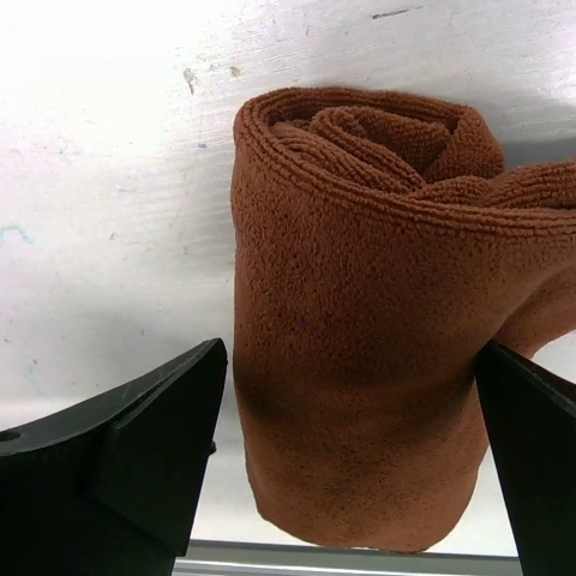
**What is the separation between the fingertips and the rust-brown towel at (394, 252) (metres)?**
About 0.053 metres.

